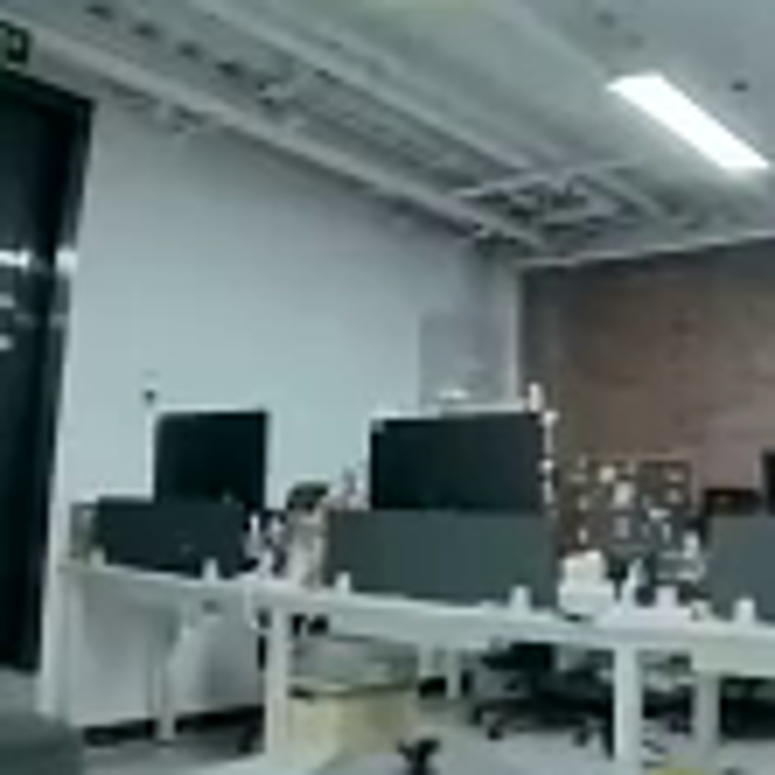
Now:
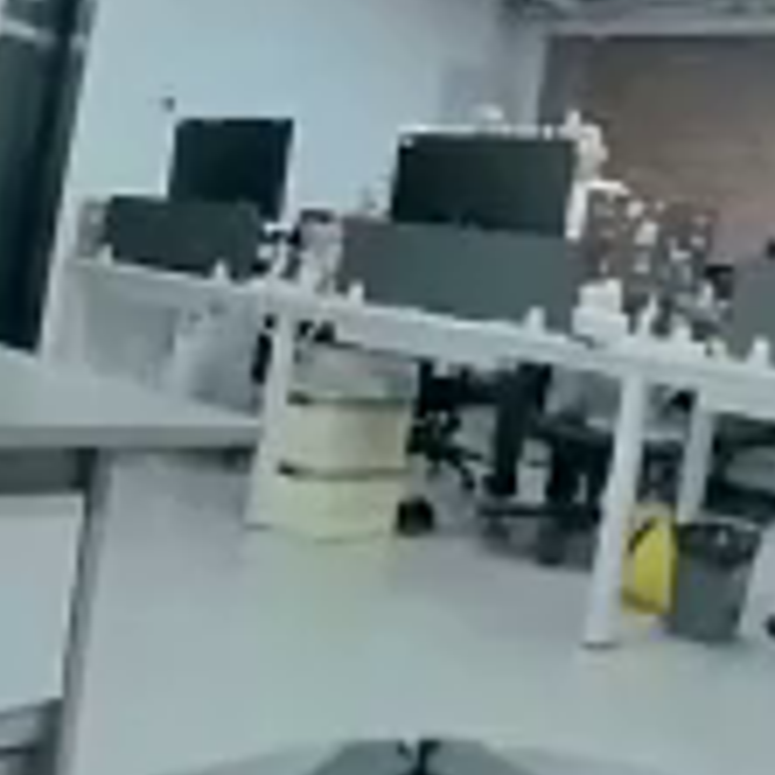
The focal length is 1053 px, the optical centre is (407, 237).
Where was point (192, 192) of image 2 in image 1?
[177, 488]
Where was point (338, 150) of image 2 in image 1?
[316, 432]
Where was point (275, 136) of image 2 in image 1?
[252, 428]
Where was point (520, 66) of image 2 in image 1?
[495, 305]
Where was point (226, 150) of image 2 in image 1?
[207, 444]
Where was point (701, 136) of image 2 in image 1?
[685, 349]
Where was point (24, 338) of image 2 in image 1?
[25, 653]
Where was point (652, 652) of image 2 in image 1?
out of view
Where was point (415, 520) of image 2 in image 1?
out of view
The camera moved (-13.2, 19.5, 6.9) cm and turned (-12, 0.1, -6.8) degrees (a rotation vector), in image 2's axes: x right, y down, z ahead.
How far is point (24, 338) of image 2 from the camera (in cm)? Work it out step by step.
In image 1: (25, 653)
Lens distortion: too large to triangulate
Depth by eye ≈ 432.9 cm
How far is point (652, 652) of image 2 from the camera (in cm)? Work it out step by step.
In image 1: out of view, so can't triangulate
Depth by eye ≈ 273.6 cm
